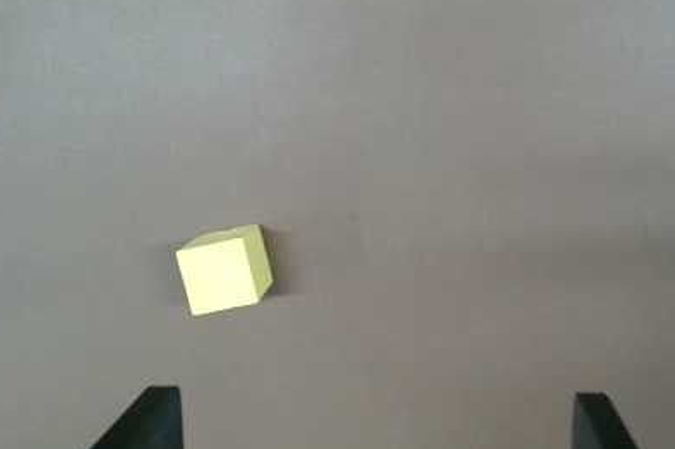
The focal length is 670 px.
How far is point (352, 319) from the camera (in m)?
0.648
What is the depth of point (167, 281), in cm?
63.9
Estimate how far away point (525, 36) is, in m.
0.616
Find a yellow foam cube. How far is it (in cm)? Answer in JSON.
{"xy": [221, 264], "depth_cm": 57.5}
